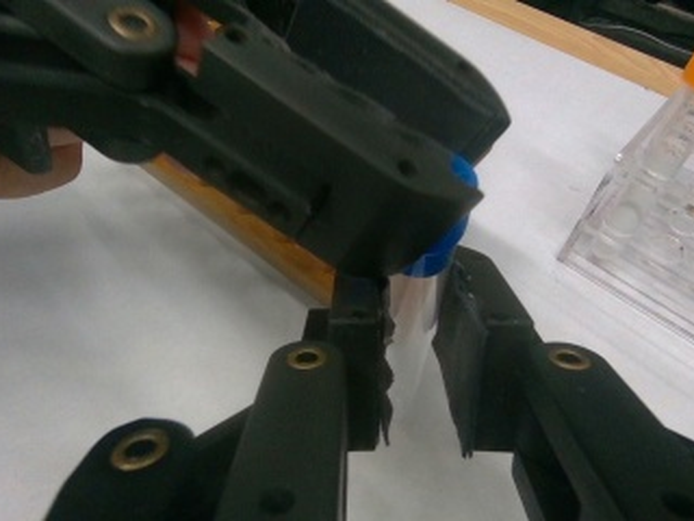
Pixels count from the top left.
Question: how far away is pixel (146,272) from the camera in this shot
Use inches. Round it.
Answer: 10 inches

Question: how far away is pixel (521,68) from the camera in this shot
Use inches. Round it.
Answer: 15 inches

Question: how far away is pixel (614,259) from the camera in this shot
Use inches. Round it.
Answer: 9 inches

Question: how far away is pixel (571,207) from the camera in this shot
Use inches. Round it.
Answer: 11 inches

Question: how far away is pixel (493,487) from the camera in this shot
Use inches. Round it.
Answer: 7 inches

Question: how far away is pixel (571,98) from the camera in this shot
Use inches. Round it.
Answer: 14 inches

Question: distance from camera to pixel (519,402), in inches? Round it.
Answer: 3 inches

